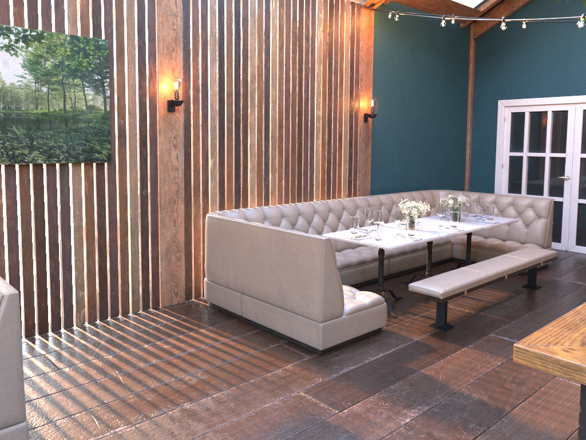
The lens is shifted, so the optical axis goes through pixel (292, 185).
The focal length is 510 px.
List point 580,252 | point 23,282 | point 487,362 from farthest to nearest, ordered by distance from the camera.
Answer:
1. point 580,252
2. point 23,282
3. point 487,362

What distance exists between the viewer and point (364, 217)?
4759 mm

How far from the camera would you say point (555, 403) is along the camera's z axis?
301cm

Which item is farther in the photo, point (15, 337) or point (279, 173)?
point (279, 173)

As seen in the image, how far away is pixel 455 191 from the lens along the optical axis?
7205 millimetres

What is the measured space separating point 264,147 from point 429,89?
3268 mm

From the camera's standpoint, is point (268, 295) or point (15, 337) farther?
point (268, 295)

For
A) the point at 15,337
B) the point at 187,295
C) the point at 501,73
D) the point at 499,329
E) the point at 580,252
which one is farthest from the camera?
the point at 501,73

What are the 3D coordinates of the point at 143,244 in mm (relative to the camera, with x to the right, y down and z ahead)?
(-1335, 527, 4516)

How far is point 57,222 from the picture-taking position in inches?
158

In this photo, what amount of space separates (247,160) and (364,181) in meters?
1.89

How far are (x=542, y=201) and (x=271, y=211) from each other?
3.48 m

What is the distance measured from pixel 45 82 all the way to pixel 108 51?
569 mm

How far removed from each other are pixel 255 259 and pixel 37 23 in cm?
246

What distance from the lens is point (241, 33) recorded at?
16.7ft

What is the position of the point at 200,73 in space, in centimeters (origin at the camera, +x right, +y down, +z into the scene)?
(-88, -107, 481)

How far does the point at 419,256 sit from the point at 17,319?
4.71 meters

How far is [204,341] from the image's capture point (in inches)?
153

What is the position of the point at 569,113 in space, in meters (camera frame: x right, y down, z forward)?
(3.93, -1.03, 7.19)

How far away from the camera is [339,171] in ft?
20.3

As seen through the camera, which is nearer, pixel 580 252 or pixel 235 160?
pixel 235 160

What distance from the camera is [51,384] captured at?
125 inches

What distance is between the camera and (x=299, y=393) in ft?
10.2
